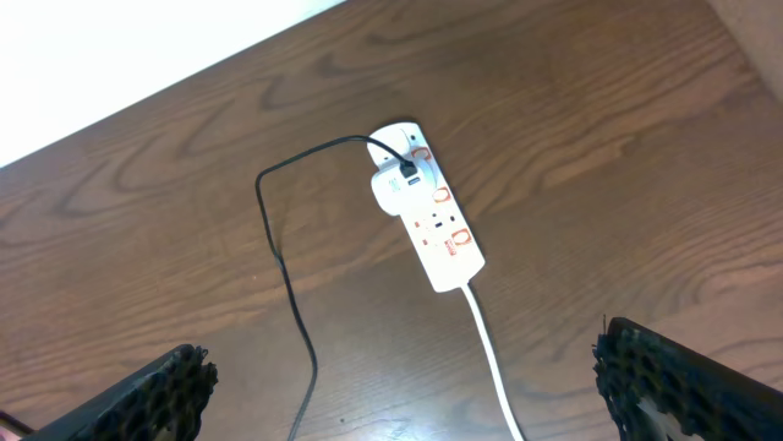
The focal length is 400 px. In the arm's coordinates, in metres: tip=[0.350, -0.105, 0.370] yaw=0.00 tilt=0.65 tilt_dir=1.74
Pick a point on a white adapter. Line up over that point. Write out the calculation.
White adapter: at (398, 189)
Going straight down, the gripper lands at: (432, 316)
Offset right in the image ≈ -0.034 m
Offset up in the image ≈ 0.139 m
Image right, in the arm's axes = (cos(yaw), sin(yaw)) = (cos(0.00), sin(0.00)) = (1.000, 0.000)
Image up, in the arm's axes = (-sin(yaw), cos(yaw)) = (0.000, 1.000)
Move = offset right × image right + offset up × image up = -0.034 × (1.000, 0.000) + 0.139 × (0.000, 1.000) = (-0.034, 0.139) m
Target = tip + move = (0.350, -0.105) + (-0.034, 0.139) = (0.316, 0.034) m
Distance to move = √((-0.034)² + 0.139²) = 0.143 m
Already lined up (within 0.02 m)? 0.143 ≥ 0.02, so no
